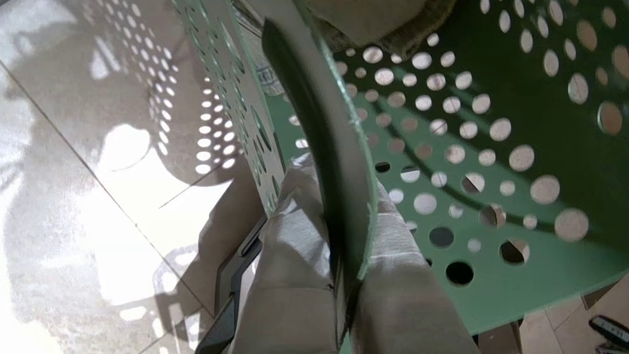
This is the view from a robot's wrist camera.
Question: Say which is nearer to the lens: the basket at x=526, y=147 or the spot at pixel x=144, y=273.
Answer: basket at x=526, y=147

